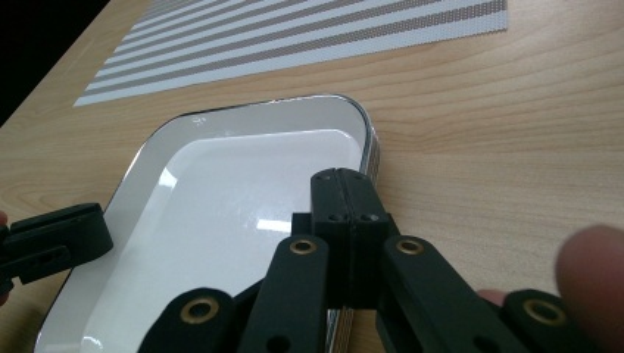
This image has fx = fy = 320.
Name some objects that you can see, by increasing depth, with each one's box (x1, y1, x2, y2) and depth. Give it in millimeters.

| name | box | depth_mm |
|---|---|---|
| white rectangular tray | [35, 96, 378, 353] | 187 |
| striped placemat | [75, 0, 508, 106] | 348 |

